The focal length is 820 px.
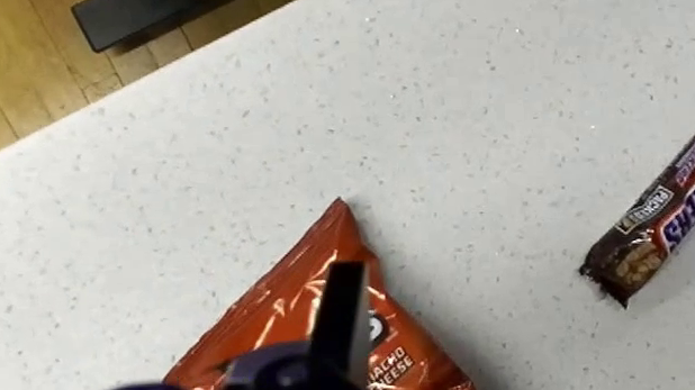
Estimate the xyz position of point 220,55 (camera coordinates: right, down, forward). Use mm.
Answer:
(-64, -72, 436)

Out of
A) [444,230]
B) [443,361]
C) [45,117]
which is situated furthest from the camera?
[45,117]

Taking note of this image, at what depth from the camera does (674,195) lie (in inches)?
16.84

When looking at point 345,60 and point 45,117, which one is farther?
point 45,117

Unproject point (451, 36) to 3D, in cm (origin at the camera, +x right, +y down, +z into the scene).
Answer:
(5.6, -8.5, 43.8)

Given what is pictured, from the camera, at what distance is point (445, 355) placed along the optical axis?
0.41m

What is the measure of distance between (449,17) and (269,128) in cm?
11.2

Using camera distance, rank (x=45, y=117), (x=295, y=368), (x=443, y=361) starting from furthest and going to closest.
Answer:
1. (x=45, y=117)
2. (x=443, y=361)
3. (x=295, y=368)

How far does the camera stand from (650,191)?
1.458ft

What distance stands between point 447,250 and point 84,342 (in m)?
0.20

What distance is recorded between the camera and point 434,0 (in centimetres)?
43.6

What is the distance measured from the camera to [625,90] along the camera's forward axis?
44.3 centimetres

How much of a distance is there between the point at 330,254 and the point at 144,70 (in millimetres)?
915

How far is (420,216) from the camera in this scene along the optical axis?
445 millimetres

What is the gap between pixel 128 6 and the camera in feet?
3.86

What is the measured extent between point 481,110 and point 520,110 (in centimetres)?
2.1

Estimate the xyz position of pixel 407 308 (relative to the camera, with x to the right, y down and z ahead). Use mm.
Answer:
(33, 62, 449)

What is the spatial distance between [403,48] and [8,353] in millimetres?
258

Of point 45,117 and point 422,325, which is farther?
point 45,117

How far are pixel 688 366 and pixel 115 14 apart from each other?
950mm

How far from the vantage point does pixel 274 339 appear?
41.3 cm

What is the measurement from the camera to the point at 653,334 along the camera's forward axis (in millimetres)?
455
